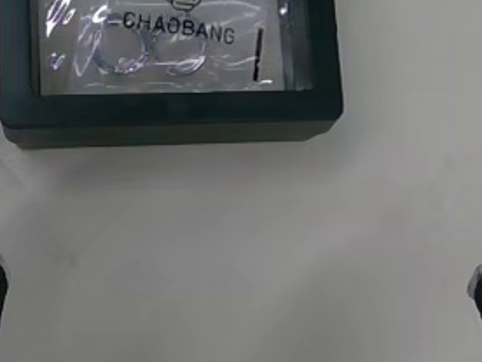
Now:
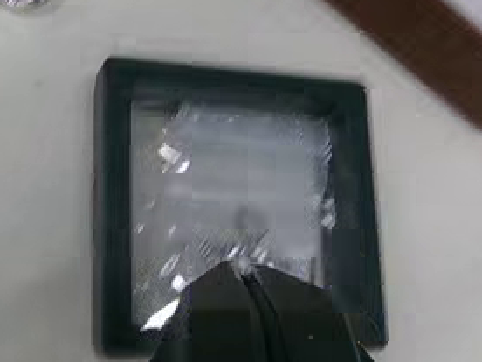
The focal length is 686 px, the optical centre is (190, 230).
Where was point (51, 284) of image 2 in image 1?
out of view
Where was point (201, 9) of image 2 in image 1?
out of view
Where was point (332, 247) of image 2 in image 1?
[279, 12]
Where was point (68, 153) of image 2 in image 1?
out of view
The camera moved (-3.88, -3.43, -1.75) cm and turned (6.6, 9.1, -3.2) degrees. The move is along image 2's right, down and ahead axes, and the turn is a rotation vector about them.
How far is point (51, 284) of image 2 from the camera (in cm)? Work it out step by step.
Match in image 1: out of view, so can't triangulate
Depth ≈ 16.0 cm
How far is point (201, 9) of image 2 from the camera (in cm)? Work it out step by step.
Match in image 1: out of view, so can't triangulate
Depth ≈ 18.8 cm
